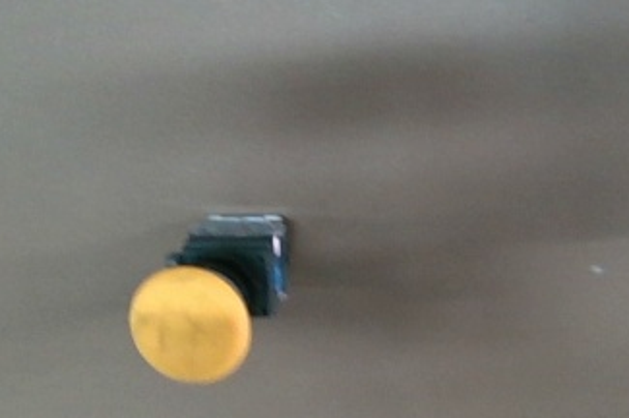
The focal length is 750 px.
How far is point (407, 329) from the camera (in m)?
0.32
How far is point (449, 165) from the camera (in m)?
0.30
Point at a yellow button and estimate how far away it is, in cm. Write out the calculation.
Position in the image: (188, 316)
Endpoints: (130, 324), (250, 324)
Size in the image = 250 - 130 = 120 px
Real size ~ 3.8 cm
Depth = focal length * real size / size in the image = 750 * 3.8 / 120 = 23.8 cm
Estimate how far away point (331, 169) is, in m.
0.30
